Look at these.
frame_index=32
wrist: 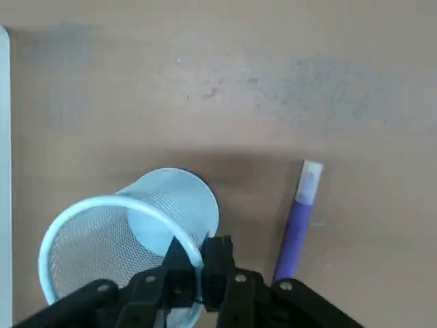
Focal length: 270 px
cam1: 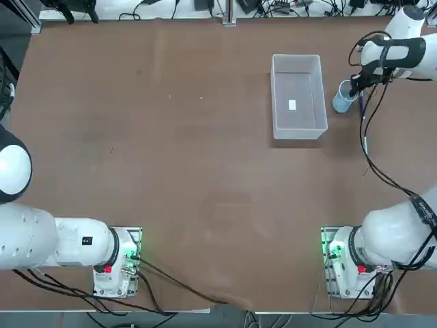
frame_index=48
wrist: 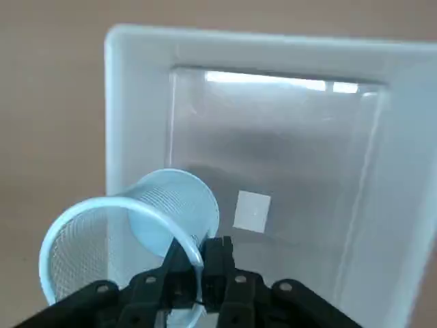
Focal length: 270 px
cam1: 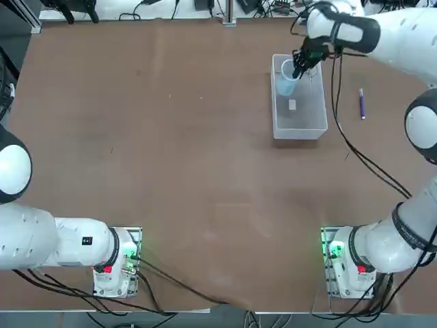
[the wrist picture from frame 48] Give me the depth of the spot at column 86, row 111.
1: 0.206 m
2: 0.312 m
2
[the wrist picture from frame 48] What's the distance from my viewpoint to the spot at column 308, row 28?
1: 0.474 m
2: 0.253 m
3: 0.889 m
2
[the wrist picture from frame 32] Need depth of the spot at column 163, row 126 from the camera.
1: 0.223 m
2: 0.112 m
1
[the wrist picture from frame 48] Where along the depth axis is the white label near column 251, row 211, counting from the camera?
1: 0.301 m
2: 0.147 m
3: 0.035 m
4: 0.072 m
1
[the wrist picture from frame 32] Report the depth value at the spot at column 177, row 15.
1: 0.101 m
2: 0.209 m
2
